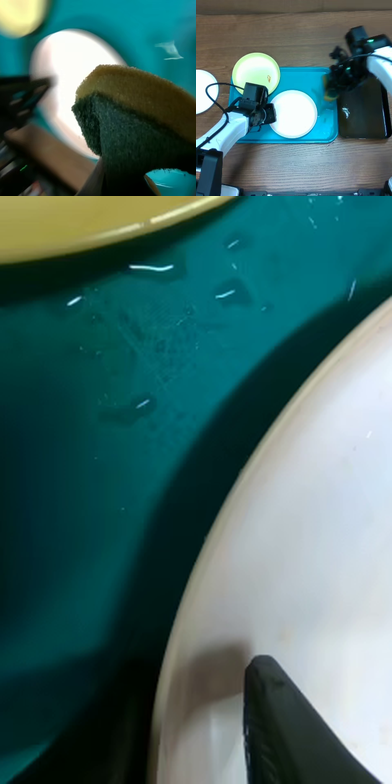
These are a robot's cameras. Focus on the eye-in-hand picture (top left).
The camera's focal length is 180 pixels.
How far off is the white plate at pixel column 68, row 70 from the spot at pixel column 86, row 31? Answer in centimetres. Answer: 6.8
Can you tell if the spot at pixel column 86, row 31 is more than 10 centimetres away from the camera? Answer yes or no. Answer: yes
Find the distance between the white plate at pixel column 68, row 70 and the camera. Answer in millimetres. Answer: 263
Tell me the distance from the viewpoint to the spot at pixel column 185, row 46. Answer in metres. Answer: 0.151
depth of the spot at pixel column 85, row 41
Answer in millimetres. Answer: 223
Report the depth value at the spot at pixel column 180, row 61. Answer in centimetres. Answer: 15.9
